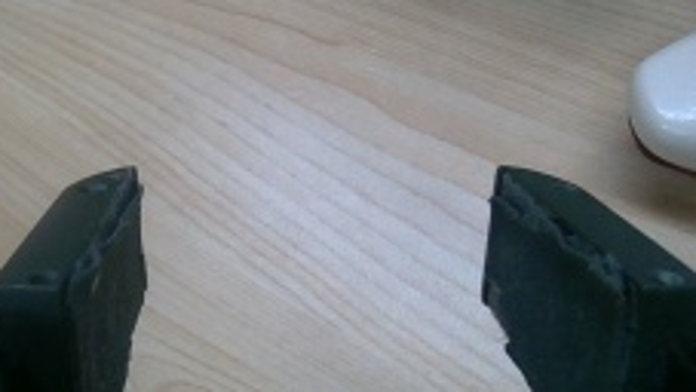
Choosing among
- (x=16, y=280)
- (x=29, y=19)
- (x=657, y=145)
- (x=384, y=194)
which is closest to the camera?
(x=16, y=280)

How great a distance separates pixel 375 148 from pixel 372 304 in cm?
5.2

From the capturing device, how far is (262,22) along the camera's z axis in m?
0.25

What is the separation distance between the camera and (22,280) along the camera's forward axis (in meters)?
0.06

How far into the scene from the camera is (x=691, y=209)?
0.19 m

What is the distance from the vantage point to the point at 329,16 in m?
0.25

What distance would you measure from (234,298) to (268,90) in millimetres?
78

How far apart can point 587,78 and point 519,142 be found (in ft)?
0.10

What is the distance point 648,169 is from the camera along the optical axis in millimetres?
196

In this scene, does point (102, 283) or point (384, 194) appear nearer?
point (102, 283)

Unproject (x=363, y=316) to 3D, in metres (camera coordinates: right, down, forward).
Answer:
(0.004, 0.034, 0.192)

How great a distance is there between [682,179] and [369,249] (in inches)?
3.41

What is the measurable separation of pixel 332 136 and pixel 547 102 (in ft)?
0.22

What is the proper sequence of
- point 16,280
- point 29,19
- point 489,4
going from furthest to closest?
point 29,19, point 489,4, point 16,280

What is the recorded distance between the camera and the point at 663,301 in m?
0.07

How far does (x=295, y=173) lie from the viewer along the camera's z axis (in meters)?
0.22

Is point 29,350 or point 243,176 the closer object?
point 29,350

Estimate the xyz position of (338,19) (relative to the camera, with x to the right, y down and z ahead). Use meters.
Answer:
(-0.004, -0.065, 0.246)

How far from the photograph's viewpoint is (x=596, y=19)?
0.22m

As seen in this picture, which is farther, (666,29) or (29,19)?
(29,19)

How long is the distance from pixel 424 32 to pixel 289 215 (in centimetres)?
8.1

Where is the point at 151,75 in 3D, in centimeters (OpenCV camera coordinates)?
(-7.7, -4.8, 25.3)

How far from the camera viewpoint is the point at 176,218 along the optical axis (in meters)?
0.22
